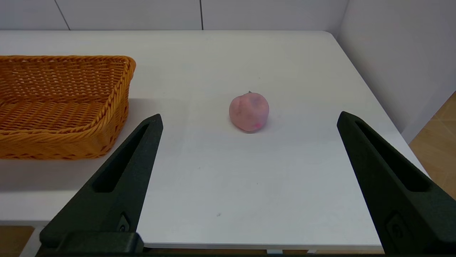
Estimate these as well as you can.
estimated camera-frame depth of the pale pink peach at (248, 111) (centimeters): 36.4
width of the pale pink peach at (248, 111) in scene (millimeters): 66
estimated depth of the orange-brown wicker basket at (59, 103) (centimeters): 44.3
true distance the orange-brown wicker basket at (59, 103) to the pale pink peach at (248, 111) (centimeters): 36.9
